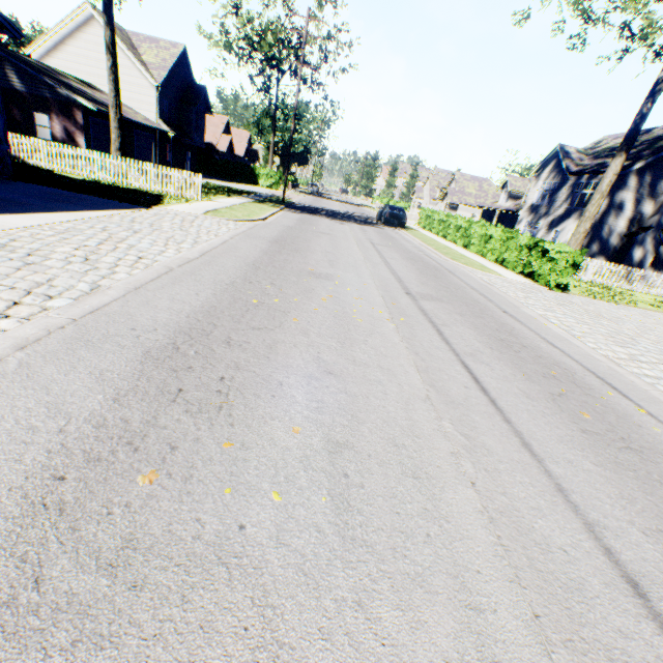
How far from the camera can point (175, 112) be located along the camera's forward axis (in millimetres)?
33062

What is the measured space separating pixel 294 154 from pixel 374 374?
220ft

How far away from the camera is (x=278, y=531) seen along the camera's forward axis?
7.24 ft

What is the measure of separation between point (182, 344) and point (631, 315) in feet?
50.6

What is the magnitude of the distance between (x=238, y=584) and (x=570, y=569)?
2320 millimetres

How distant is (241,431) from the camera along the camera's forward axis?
295 cm

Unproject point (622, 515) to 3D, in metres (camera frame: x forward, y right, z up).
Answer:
(2.96, 2.60, -1.64)

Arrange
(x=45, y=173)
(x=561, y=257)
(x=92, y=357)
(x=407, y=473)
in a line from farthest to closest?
(x=45, y=173) → (x=561, y=257) → (x=92, y=357) → (x=407, y=473)

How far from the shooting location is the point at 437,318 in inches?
282

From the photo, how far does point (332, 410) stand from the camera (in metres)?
3.48

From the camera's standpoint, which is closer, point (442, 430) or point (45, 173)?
point (442, 430)

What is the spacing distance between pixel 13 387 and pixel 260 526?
2.51 m

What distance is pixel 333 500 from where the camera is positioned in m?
2.50

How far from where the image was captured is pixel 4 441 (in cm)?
239

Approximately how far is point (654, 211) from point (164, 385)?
33.4 m

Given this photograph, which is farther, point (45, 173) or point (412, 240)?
point (412, 240)

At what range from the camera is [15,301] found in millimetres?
4168

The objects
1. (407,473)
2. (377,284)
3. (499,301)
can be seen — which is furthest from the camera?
(499,301)

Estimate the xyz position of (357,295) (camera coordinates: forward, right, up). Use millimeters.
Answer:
(7512, 599, 810)

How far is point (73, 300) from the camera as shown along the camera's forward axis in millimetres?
4523

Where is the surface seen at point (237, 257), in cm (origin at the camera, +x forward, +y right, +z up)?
(841, -238, 188)

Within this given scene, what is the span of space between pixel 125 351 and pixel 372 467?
293 cm
